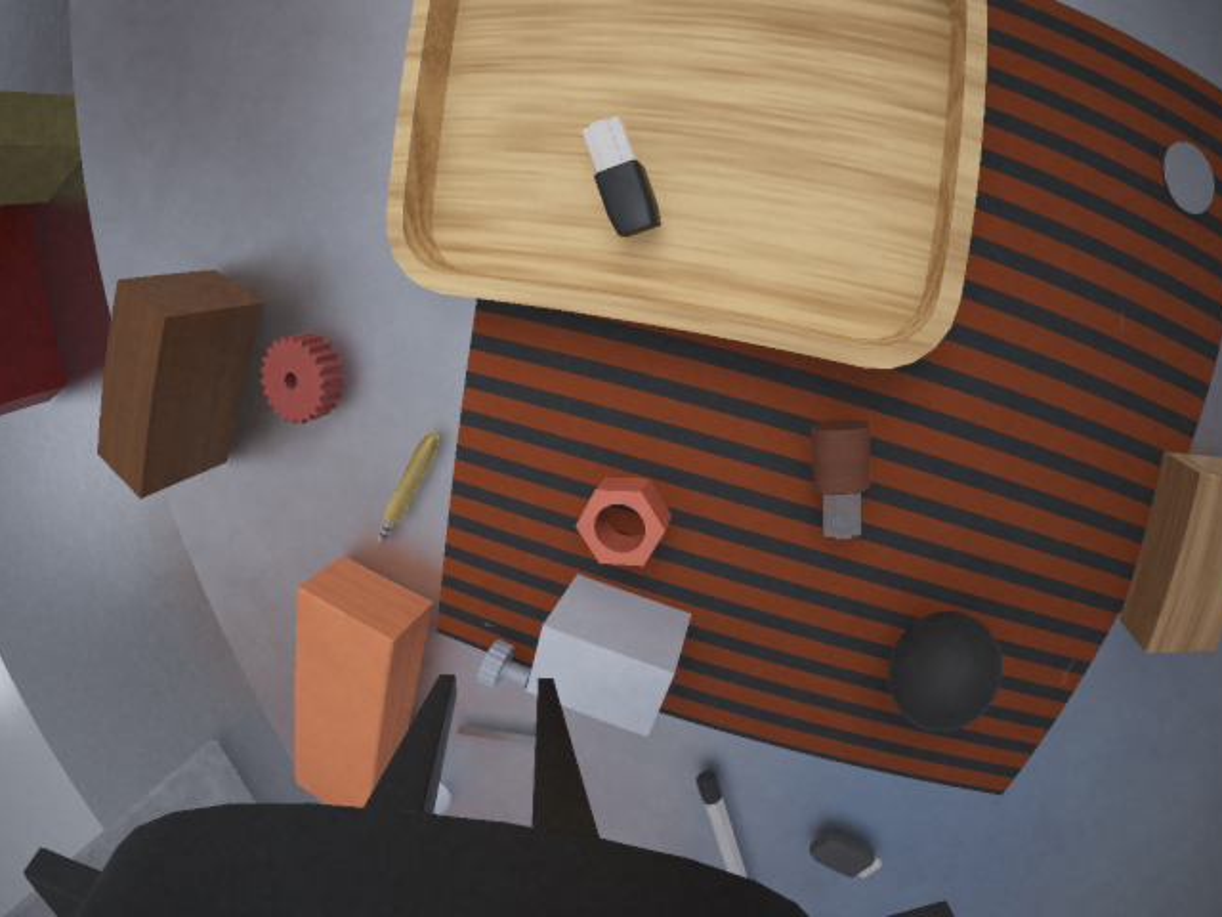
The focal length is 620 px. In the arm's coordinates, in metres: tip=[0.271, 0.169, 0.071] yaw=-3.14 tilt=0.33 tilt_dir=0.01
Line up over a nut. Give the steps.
Nut: at (608, 535)
Where the gripper would land: (626, 495)
Gap right in the picture ~ -0.004 m
Gap up in the picture ~ -0.013 m
Picture right, in the arm's axes = (cos(yaw), sin(yaw)) = (cos(-3.14), sin(-3.14)) = (-1.000, -0.002)
Picture up, in the arm's axes = (-sin(yaw), cos(yaw)) = (0.002, -1.000)
Move = gap right * picture right + gap up * picture up = -0.004 * (-1.000, -0.002) + (-0.013) * (0.002, -1.000) = (0.004, 0.013) m
Goal = tip + move = (0.271, 0.169) + (0.004, 0.013) = (0.275, 0.182) m
Distance to move = sqrt(0.004**2 + 0.013**2) = 0.014 m
Lined up to begin with (within 0.02 m)? 0.014 < 0.02, so yes
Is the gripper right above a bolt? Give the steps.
Bolt: at (503, 667)
Where the gripper would land: (626, 495)
Gap right in the picture ~ -0.041 m
Gap up in the picture ~ -0.074 m
Picture right, in the arm's axes = (cos(yaw), sin(yaw)) = (cos(-3.14), sin(-3.14)) = (-1.000, -0.002)
Picture up, in the arm's axes = (-sin(yaw), cos(yaw)) = (0.002, -1.000)
Move = gap right * picture right + gap up * picture up = -0.041 * (-1.000, -0.002) + (-0.074) * (0.002, -1.000) = (0.041, 0.074) m
Goal = tip + move = (0.271, 0.169) + (0.041, 0.074) = (0.312, 0.243) m
Distance to move = sqrt(0.041**2 + 0.074**2) = 0.085 m
Lined up (within 0.02 m)? 0.085 >= 0.02, so no
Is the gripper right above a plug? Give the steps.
Plug: at (841, 472)
Where the gripper would land: (626, 495)
Gap right in the picture ~ 0.067 m
Gap up in the picture ~ 0.021 m
Picture right, in the arm's axes = (cos(yaw), sin(yaw)) = (cos(-3.14), sin(-3.14)) = (-1.000, -0.002)
Picture up, in the arm's axes = (-sin(yaw), cos(yaw)) = (0.002, -1.000)
Move = gap right * picture right + gap up * picture up = 0.067 * (-1.000, -0.002) + 0.021 * (0.002, -1.000) = (-0.067, -0.021) m
Goal = tip + move = (0.271, 0.169) + (-0.067, -0.021) = (0.204, 0.148) m
Distance to move = sqrt((-0.067)**2 + (-0.021)**2) = 0.070 m
Lined up (within 0.02 m)? 0.070 >= 0.02, so no
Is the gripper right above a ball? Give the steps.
Ball: at (944, 671)
Where the gripper would land: (626, 495)
Gap right in the picture ~ 0.109 m
Gap up in the picture ~ -0.029 m
Picture right, in the arm's axes = (cos(yaw), sin(yaw)) = (cos(-3.14), sin(-3.14)) = (-1.000, -0.002)
Picture up, in the arm's axes = (-sin(yaw), cos(yaw)) = (0.002, -1.000)
Move = gap right * picture right + gap up * picture up = 0.109 * (-1.000, -0.002) + (-0.029) * (0.002, -1.000) = (-0.109, 0.029) m
Goal = tip + move = (0.271, 0.169) + (-0.109, 0.029) = (0.162, 0.198) m
Distance to move = sqrt((-0.109)**2 + 0.029**2) = 0.113 m
Lined up (within 0.02 m)? 0.113 >= 0.02, so no
